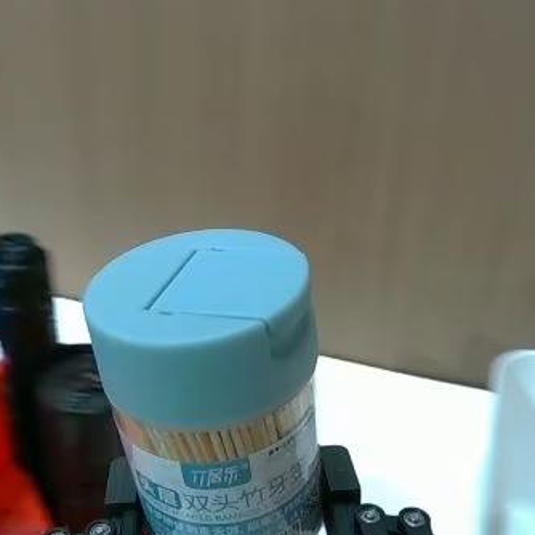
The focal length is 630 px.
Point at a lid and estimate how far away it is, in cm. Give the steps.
Location: (199, 316)
Opposite edges: (91, 342), (313, 317)
Span in pixels = √((313 − 91)² + (342 − 317)²) = 223 px
Physical span ≈ 4.1 cm
Distance = focal length × physical span / span in pixels = 630 × 4.1 / 223 = 11.6 cm
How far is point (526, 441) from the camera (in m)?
0.371
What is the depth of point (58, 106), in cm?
54.4
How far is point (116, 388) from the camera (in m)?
0.118
